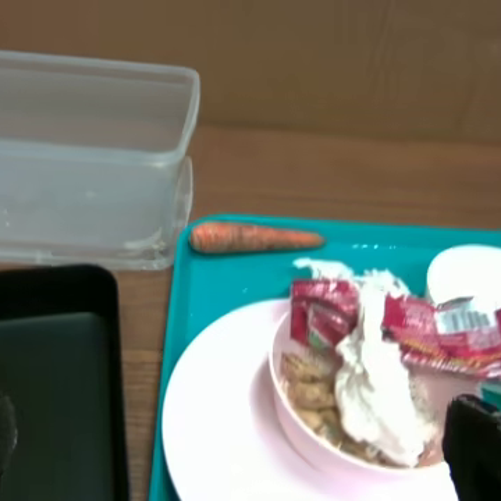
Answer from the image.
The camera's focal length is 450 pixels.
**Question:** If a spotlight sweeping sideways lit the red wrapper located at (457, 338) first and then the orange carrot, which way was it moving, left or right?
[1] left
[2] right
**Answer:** 1

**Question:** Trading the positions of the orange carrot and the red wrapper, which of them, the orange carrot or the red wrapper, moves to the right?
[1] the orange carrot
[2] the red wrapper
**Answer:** 1

